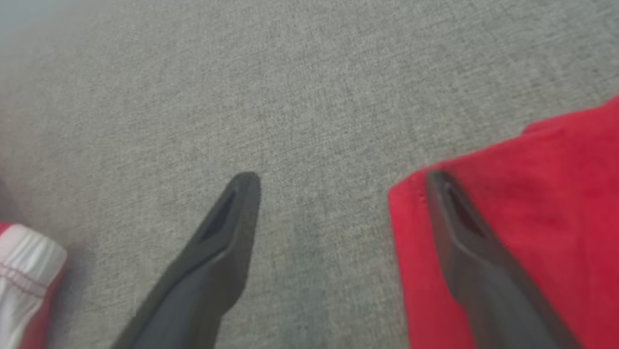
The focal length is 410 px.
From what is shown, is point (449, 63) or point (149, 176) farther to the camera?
point (149, 176)

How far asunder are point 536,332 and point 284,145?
0.10 metres

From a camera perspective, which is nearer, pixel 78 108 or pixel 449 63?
pixel 449 63

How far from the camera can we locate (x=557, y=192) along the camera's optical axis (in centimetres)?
9.8

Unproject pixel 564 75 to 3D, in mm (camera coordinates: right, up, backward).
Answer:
(75, 29, -112)

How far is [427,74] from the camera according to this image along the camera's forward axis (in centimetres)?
13.1

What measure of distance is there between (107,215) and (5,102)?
0.14 meters

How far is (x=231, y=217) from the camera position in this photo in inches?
3.44

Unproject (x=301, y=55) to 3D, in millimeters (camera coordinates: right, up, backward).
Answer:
(-3, 46, -159)

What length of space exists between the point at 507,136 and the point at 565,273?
4.0 centimetres

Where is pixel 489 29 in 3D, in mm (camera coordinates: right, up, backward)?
(61, 49, -131)

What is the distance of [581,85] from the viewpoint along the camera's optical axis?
10.9 cm

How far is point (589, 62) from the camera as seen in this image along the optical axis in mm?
111

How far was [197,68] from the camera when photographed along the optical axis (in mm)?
181

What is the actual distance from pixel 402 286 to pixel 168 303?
0.06 meters

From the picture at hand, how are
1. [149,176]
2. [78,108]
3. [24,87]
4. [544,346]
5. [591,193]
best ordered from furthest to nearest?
1. [24,87]
2. [78,108]
3. [149,176]
4. [591,193]
5. [544,346]

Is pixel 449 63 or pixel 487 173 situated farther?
pixel 449 63

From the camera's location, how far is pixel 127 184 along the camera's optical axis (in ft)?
0.52

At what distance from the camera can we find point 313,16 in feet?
0.56

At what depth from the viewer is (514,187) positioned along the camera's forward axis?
0.338ft

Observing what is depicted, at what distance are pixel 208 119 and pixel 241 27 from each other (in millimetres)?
53

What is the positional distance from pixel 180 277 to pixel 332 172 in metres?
0.06

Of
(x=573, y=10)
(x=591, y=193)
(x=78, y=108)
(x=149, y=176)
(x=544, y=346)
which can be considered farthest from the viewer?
(x=78, y=108)
